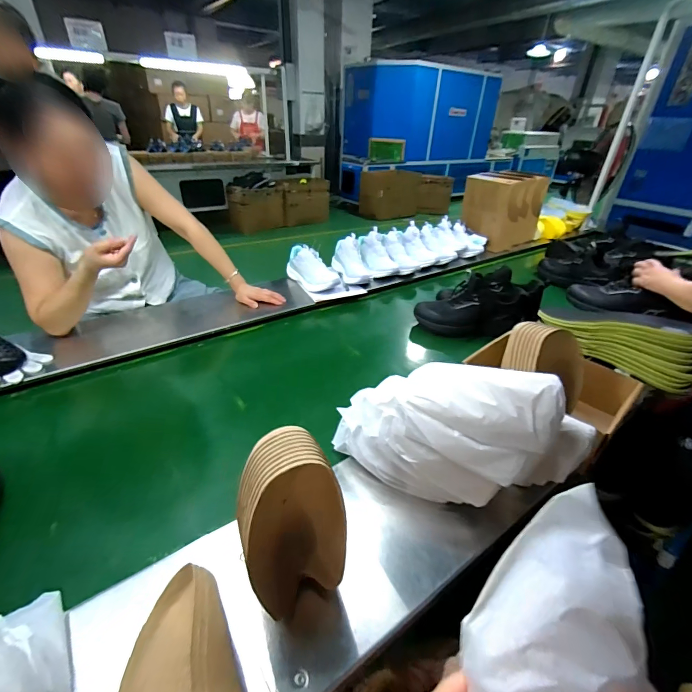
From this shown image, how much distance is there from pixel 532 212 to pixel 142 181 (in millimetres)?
1563

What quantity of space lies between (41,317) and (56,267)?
130 millimetres

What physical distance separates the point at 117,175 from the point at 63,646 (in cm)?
95.5

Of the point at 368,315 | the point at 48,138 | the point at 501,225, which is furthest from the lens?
the point at 501,225

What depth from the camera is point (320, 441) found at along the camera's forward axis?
0.714 metres

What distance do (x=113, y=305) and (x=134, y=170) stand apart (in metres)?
0.383

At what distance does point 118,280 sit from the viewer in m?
1.015

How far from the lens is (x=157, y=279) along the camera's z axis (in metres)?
1.115

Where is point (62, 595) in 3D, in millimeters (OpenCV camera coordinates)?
(-340, 299, 431)

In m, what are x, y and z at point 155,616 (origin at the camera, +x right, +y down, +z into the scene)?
(-0.215, 0.305, 0.405)

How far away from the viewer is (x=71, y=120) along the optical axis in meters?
0.770

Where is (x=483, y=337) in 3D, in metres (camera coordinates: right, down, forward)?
(0.382, -0.025, 1.000)

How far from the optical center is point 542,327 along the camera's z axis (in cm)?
61.3

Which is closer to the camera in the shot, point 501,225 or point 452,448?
point 452,448

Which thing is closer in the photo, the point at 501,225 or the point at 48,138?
the point at 48,138

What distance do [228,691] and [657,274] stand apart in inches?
47.54

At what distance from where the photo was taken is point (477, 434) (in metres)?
0.490

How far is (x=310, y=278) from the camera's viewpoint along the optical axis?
1.188 m

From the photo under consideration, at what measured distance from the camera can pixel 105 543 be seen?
20.09 inches

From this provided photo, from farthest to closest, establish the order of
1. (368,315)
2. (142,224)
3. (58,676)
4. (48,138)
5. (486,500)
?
1. (368,315)
2. (142,224)
3. (48,138)
4. (486,500)
5. (58,676)

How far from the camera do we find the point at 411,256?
4.395 ft

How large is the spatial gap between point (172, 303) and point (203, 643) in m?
1.012

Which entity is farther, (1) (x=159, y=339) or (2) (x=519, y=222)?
(2) (x=519, y=222)
